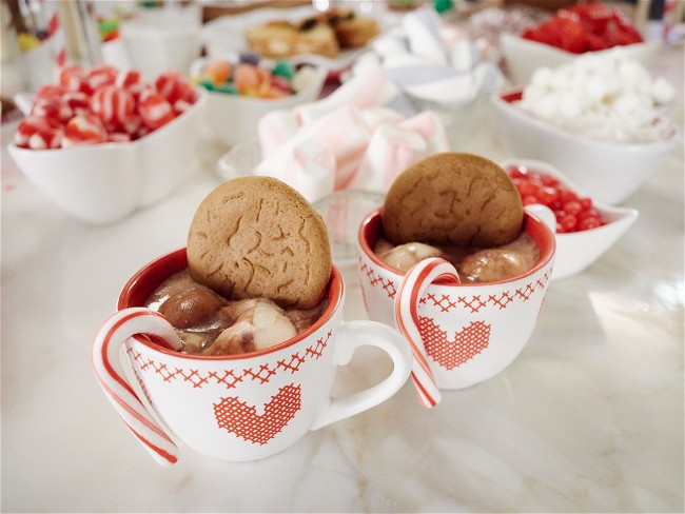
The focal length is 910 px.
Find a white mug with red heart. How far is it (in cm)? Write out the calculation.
Pixel: (233, 381)
Edge pixels: (97, 375), (404, 381)
Size in pixels = √((404 − 97)² + (381 − 375)²) = 307 px
True size ≈ 13.9 cm
Depth = focal length × true size ÷ size in pixels = 910 × 13.9 ÷ 307 = 41.2 cm
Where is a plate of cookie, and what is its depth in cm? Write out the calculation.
Pixel: (295, 36)
Edge pixels: (200, 36), (375, 36)
Size in pixels = 375 − 200 = 175 px
True size ≈ 17.1 cm
Depth = focal length × true size ÷ size in pixels = 910 × 17.1 ÷ 175 = 88.9 cm
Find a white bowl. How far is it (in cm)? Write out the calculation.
Pixel: (115, 170)
Edge pixels: (39, 189), (195, 146)
Size in pixels = √((195 − 39)² + (189 − 146)²) = 162 px
True size ≈ 10.4 cm
Depth = focal length × true size ÷ size in pixels = 910 × 10.4 ÷ 162 = 58.4 cm
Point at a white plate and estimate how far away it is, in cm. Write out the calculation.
Pixel: (236, 25)
Edge pixels: (202, 30), (365, 48)
Size in pixels = √((365 − 202)² + (48 − 30)²) = 164 px
True size ≈ 16.1 cm
Depth = focal length × true size ÷ size in pixels = 910 × 16.1 ÷ 164 = 89.3 cm
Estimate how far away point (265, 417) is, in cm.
41.7
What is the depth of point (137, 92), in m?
0.599
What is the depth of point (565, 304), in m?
0.541
